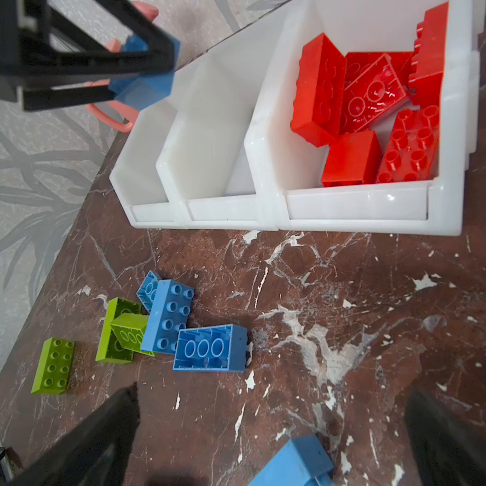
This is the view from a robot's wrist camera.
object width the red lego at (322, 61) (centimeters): 4
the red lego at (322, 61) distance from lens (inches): 8
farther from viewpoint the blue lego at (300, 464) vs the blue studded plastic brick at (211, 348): blue studded plastic brick
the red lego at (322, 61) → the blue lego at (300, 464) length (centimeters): 24
